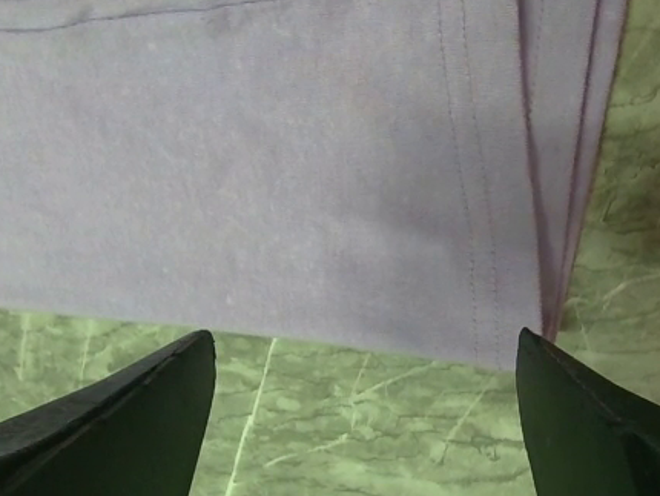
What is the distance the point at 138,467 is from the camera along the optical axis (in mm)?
106

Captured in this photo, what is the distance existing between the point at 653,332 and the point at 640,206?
43 mm

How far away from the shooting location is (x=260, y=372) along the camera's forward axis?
0.24 meters

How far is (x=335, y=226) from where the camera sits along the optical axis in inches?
7.82

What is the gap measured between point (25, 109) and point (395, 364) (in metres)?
0.15

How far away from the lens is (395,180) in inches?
7.29

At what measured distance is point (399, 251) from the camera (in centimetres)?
19.5

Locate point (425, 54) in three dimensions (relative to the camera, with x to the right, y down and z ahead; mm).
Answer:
(27, -53, 167)

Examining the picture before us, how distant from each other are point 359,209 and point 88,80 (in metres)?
0.10

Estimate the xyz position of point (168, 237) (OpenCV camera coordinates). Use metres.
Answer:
(-0.057, -0.004, 0.221)

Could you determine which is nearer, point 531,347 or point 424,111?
point 531,347

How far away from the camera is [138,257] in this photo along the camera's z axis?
0.23 meters

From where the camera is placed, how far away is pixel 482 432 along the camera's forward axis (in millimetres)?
216

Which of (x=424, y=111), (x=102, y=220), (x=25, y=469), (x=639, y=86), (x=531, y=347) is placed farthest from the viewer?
(x=102, y=220)

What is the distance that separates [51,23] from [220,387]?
0.466 ft

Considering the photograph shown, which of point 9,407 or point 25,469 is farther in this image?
point 9,407

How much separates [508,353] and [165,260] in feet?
0.42

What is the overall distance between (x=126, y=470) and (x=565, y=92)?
0.14 metres

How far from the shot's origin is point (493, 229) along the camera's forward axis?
18.1cm

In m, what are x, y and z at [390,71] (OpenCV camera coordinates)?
(0.017, -0.050, 0.172)

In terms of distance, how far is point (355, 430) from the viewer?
0.769 feet

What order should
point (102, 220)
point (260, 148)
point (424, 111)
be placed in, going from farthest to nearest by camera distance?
1. point (102, 220)
2. point (260, 148)
3. point (424, 111)

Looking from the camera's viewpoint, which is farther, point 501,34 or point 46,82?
point 46,82
